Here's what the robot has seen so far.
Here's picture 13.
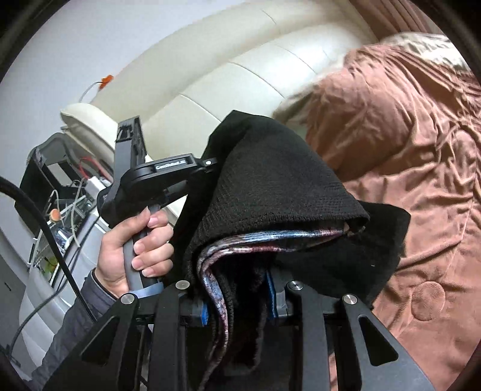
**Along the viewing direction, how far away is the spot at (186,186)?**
about 19.5 cm

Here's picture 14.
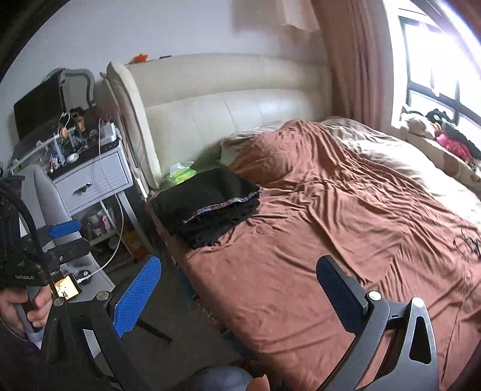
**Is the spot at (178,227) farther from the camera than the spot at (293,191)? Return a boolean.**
false

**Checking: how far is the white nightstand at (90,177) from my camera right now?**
about 53.8 cm

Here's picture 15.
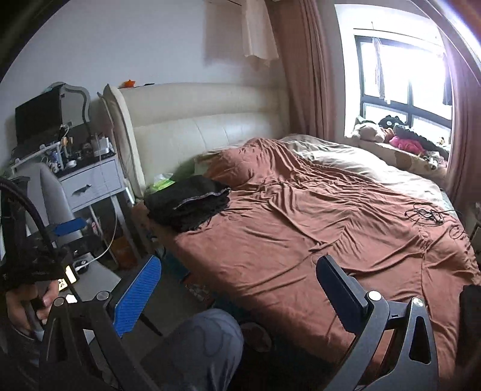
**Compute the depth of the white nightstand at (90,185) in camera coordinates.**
about 61.8 cm

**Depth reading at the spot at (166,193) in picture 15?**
about 74.9 cm

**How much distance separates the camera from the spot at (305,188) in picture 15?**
about 96.6 cm

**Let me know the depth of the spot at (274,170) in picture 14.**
about 79.7 cm

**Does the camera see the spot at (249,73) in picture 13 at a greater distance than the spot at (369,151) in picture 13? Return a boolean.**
true

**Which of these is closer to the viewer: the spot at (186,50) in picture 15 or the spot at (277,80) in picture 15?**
the spot at (186,50) in picture 15

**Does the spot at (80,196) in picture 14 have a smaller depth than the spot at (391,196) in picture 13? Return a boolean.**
false

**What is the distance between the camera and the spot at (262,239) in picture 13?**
about 7.9 cm

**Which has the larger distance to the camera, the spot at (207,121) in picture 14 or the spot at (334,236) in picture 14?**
the spot at (207,121) in picture 14

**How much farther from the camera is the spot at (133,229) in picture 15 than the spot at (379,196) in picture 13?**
76.9 cm

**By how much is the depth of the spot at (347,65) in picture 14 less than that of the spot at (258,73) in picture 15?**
44.9 cm

